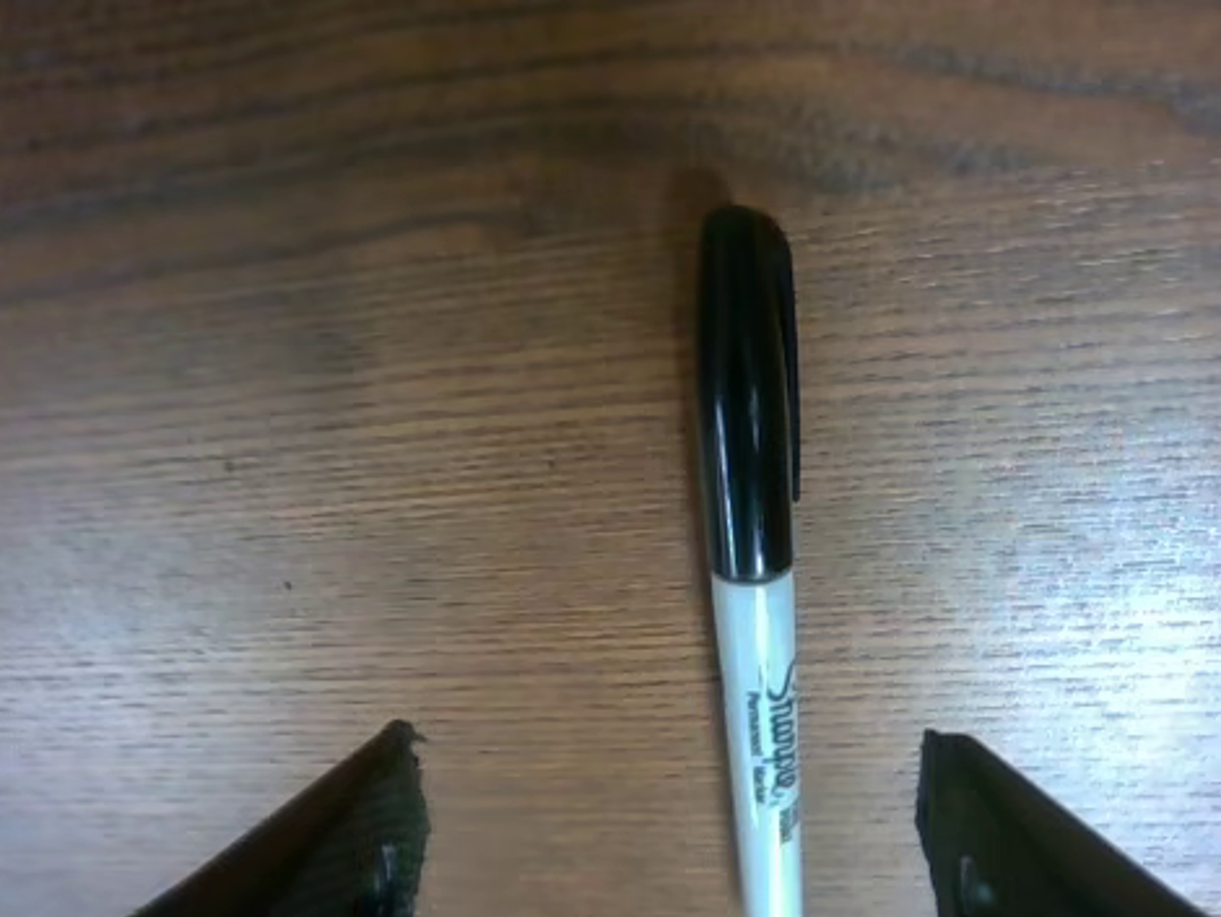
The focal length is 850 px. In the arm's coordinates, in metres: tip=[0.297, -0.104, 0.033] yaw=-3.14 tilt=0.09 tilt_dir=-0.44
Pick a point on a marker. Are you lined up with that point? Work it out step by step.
Marker: at (744, 523)
Where the gripper would land: (702, 573)
Gap right in the picture ≈ 0.006 m
Gap up in the picture ≈ 0.018 m
Picture right, in the arm's axes = (cos(yaw), sin(yaw)) = (cos(-3.14), sin(-3.14)) = (-1.000, -0.002)
Picture up, in the arm's axes = (-sin(yaw), cos(yaw)) = (0.002, -1.000)
Move = gap right × picture right + gap up × picture up = 0.006 × (-1.000, -0.002) + 0.018 × (0.002, -1.000) = (-0.006, -0.018) m
Target = tip + move = (0.297, -0.104) + (-0.006, -0.018) = (0.291, -0.122) m
Distance to move = √((-0.006)² + (-0.018)²) = 0.019 m
Lined up (within 0.02 m)? 0.019 < 0.02, so yes
